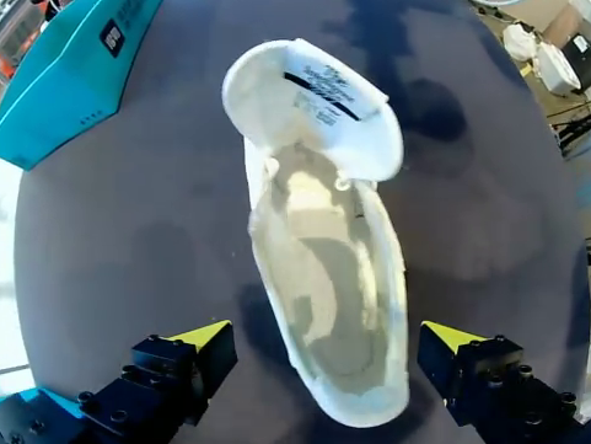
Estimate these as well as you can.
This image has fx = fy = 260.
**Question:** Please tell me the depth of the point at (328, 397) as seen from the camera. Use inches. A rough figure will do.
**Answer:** 4 in

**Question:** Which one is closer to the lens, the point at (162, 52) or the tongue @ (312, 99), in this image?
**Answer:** the tongue @ (312, 99)

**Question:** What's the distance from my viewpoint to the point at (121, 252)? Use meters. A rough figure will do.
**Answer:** 0.24 m

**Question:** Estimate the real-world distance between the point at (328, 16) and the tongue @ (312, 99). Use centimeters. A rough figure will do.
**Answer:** 32 cm

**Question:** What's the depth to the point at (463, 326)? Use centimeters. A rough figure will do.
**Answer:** 20 cm

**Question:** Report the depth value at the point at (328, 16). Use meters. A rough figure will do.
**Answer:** 0.29 m

